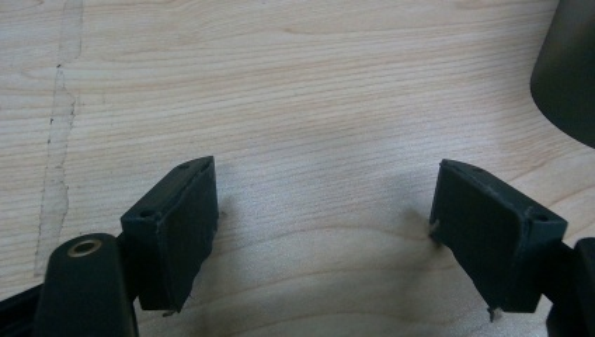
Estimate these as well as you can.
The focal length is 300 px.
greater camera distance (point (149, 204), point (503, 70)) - Point (503, 70).
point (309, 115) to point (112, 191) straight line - 10.2 centimeters.
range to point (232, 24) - 18.2 centimeters.
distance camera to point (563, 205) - 14.8 centimeters.
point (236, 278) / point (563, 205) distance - 16.0 centimeters.
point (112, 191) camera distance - 14.0 centimeters.
